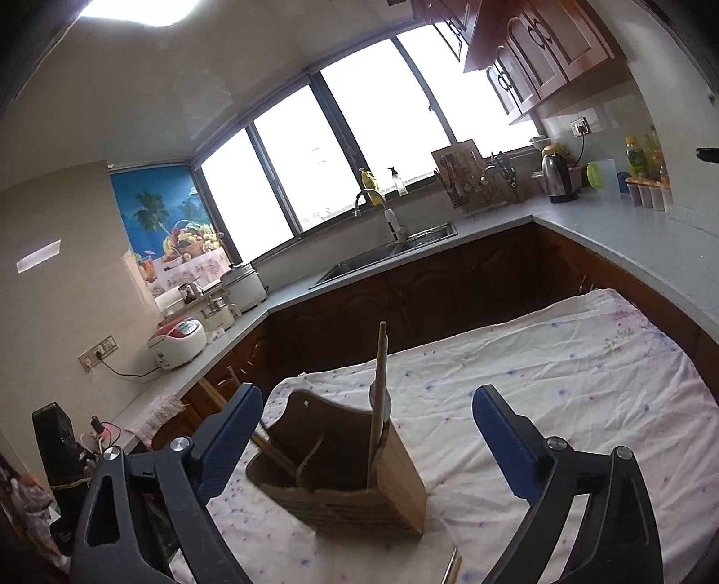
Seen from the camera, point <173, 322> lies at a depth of 4.0 ft.
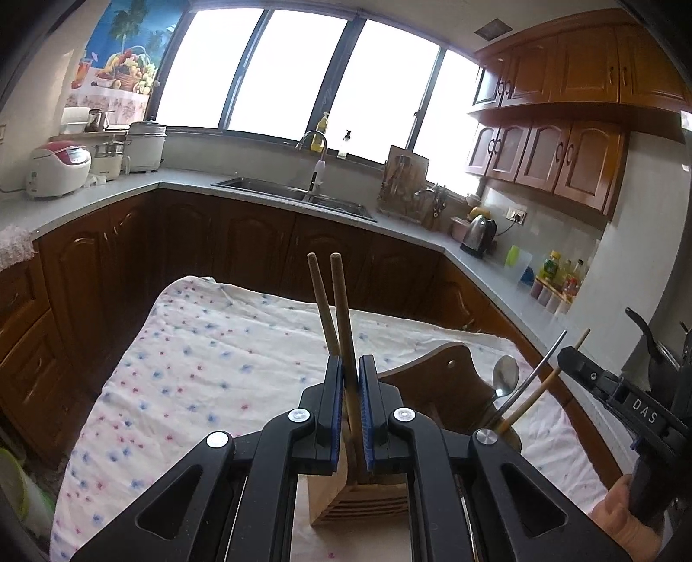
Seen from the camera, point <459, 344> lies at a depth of 0.6 ft.
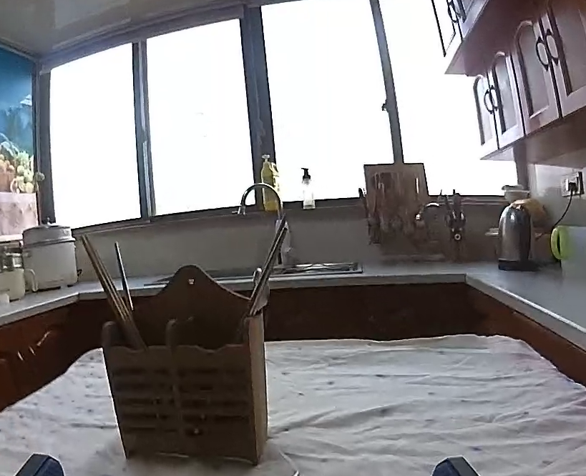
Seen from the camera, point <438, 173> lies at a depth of 7.0 ft.
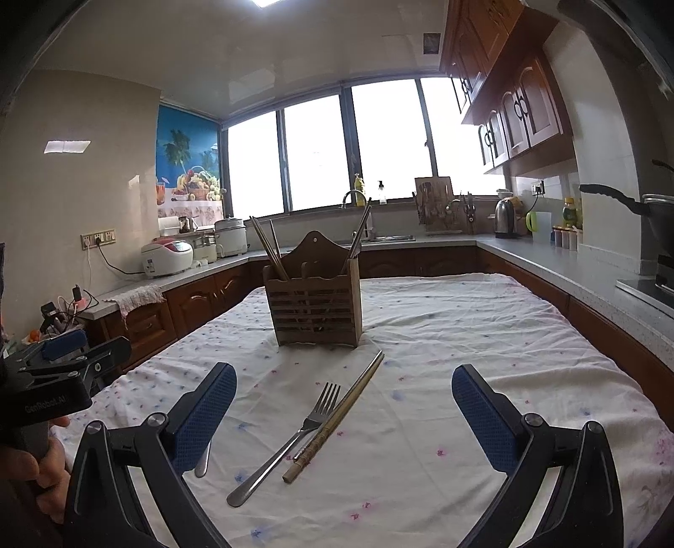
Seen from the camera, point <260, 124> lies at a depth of 7.0 ft.
